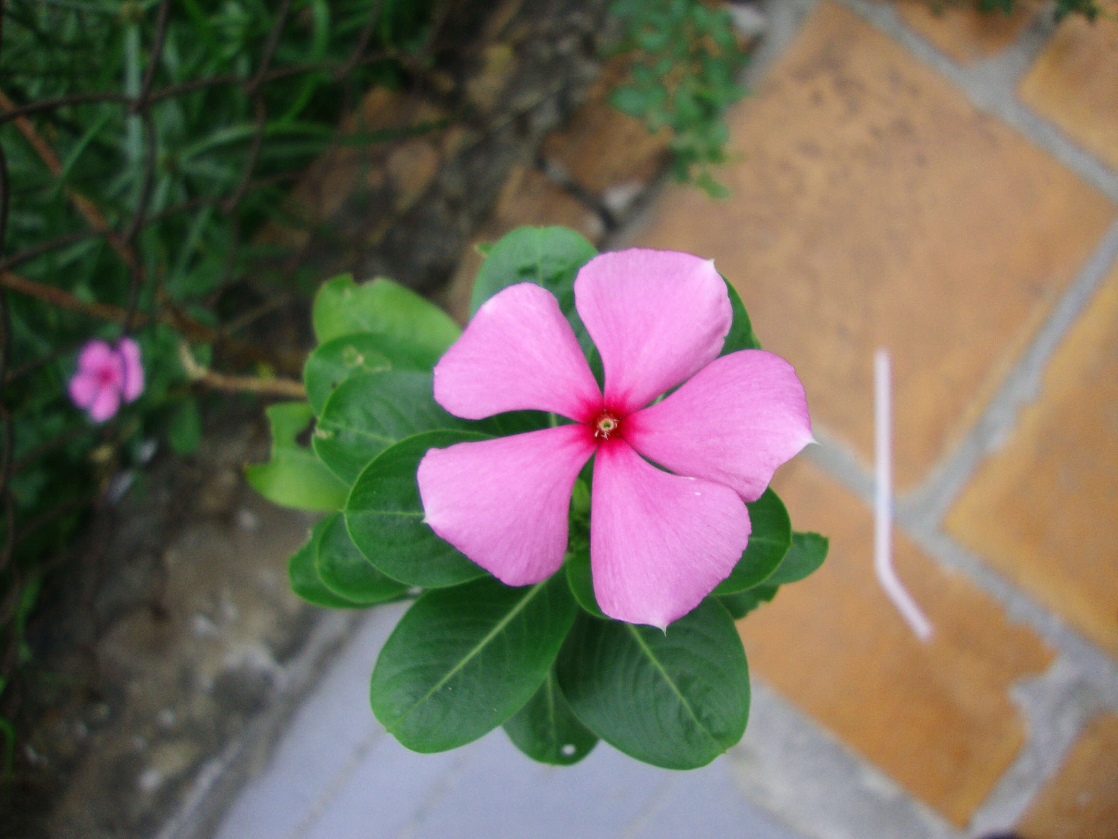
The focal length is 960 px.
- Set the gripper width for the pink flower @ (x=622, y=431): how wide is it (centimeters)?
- About 4.4 centimetres
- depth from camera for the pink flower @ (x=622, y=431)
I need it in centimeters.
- About 11.6 centimetres
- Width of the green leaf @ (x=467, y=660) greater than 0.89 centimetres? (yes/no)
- Yes
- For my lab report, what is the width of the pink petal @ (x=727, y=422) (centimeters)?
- About 1.6 centimetres
